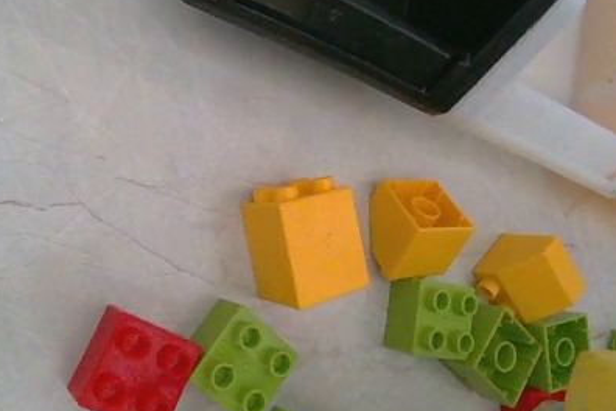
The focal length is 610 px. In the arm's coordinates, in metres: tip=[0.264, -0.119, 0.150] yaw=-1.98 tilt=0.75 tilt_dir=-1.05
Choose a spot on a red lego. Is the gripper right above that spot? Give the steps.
Red lego: at (131, 377)
Going straight down, the gripper lands at: (67, 302)
Error right in the picture ≈ 0.017 m
Error up in the picture ≈ -0.023 m
Picture right, in the arm's axes = (cos(yaw), sin(yaw)) = (cos(-1.98), sin(-1.98)) = (-0.398, -0.917)
Picture up, in the arm's axes = (-sin(yaw), cos(yaw)) = (0.917, -0.398)
Move = error right * picture right + error up * picture up = 0.017 * (-0.398, -0.917) + (-0.023) * (0.917, -0.398) = (-0.028, -0.006) m
Target = tip + move = (0.264, -0.119) + (-0.028, -0.006) = (0.236, -0.125) m
Distance to move = sqrt((-0.028)^2 + (-0.006)^2) = 0.029 m
Lined up (within 0.02 m)? 0.029 >= 0.02, so no
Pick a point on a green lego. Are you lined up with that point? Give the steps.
Green lego: at (428, 316)
Going straight down, the gripper lands at: (67, 302)
Error right in the picture ≈ 0.143 m
Error up in the picture ≈ -0.012 m
Picture right, in the arm's axes = (cos(yaw), sin(yaw)) = (cos(-1.98), sin(-1.98)) = (-0.398, -0.917)
Picture up, in the arm's axes = (-sin(yaw), cos(yaw)) = (0.917, -0.398)
Move = error right * picture right + error up * picture up = 0.143 * (-0.398, -0.917) + (-0.012) * (0.917, -0.398) = (-0.068, -0.126) m
Target = tip + move = (0.264, -0.119) + (-0.068, -0.126) = (0.196, -0.245) m
Distance to move = sqrt((-0.068)^2 + (-0.126)^2) = 0.143 m
Lined up (within 0.02 m)? 0.143 >= 0.02, so no
